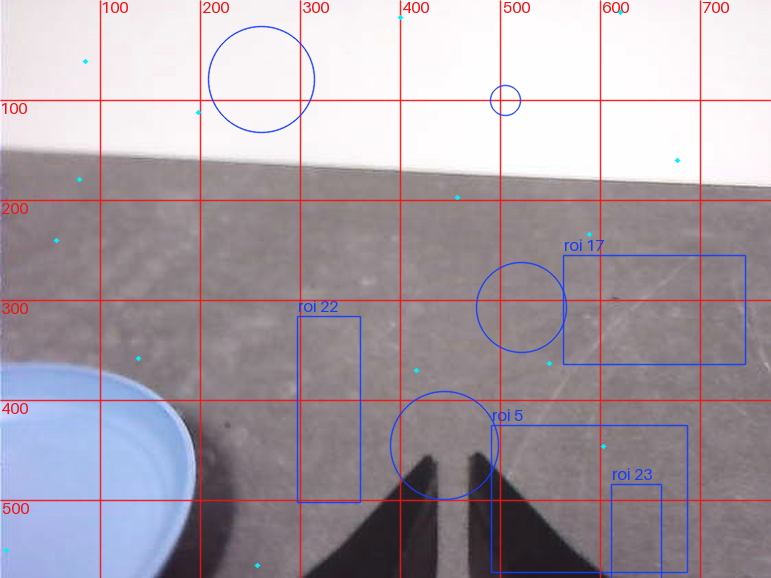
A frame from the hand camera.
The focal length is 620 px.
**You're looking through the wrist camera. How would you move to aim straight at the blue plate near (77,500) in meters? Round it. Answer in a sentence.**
I'd say 0.16 meters left and 0.10 meters down.

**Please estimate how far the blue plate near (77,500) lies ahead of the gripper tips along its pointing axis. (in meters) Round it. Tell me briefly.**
Close to 0.12 meters.

